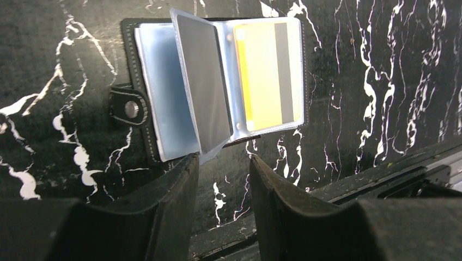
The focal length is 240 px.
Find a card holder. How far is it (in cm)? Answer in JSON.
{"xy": [183, 50], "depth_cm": 13.5}
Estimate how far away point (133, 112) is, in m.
0.130
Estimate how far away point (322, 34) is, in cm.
23.6
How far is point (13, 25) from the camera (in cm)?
13.1
